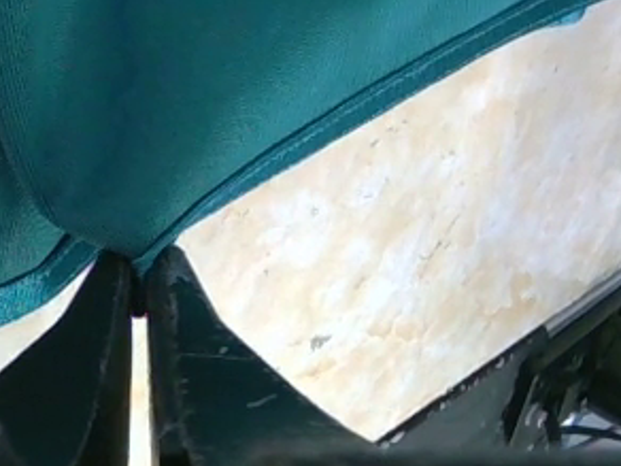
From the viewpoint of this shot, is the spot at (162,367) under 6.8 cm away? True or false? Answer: false
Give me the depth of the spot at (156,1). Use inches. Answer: 6 in
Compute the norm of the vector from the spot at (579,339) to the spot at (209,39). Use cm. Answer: 42 cm
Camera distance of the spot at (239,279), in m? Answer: 0.26 m
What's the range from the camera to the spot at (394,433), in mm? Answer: 416 mm
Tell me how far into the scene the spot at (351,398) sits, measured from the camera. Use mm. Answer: 361 mm
